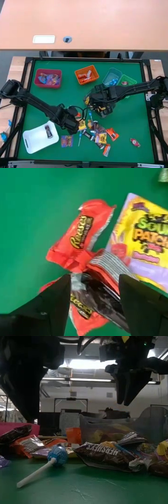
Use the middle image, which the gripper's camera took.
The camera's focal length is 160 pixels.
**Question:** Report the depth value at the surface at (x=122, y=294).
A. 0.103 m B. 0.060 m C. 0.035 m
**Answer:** A

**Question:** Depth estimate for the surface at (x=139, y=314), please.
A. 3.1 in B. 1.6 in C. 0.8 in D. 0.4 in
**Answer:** A

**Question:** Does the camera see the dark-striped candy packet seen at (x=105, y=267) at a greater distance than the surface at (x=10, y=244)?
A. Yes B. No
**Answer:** B

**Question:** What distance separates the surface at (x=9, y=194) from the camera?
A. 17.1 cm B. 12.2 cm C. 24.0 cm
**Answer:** A

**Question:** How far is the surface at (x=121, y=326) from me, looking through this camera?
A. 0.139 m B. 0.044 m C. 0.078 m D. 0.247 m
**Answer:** A

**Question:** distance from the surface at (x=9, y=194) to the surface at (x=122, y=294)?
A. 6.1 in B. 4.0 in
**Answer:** A

